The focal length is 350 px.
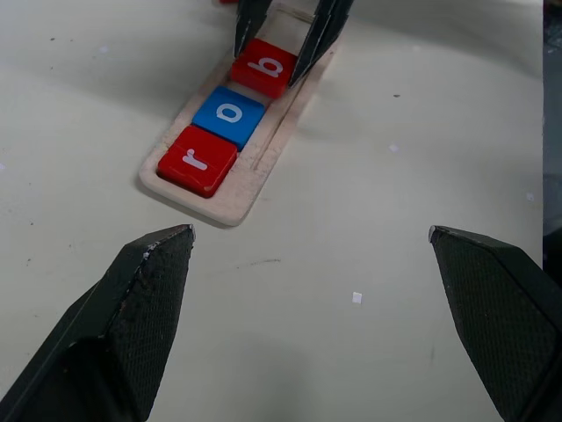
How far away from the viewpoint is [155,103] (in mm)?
193

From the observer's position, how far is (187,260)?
9.9 cm

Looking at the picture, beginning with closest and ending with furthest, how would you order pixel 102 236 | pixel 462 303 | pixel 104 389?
pixel 104 389 < pixel 462 303 < pixel 102 236

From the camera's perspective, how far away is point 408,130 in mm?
211

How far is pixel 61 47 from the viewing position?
19.8cm

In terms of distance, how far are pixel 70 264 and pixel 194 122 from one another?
0.298ft

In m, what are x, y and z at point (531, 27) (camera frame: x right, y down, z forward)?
(0.203, -0.150, 0.276)

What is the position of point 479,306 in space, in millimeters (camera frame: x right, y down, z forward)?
(45, 21, 78)

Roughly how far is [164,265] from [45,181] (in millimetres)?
124

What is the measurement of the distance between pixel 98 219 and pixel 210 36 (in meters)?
0.136

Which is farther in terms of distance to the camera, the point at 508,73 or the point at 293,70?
the point at 508,73

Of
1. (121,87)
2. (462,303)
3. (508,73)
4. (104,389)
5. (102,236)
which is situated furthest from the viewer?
(508,73)

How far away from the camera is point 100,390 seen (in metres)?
0.058

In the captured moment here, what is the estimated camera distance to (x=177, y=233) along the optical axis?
0.296 feet

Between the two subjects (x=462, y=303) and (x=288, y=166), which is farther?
(x=288, y=166)

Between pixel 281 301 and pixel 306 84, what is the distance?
13.3 cm

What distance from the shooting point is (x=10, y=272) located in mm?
146

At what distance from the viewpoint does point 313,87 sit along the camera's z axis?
21.4 cm

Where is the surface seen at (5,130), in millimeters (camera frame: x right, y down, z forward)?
(-139, -41, 172)

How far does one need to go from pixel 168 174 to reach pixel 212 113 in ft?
0.141

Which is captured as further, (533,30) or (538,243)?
(533,30)

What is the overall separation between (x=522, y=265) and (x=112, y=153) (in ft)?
0.578

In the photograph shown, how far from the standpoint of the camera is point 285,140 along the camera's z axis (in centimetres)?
19.5
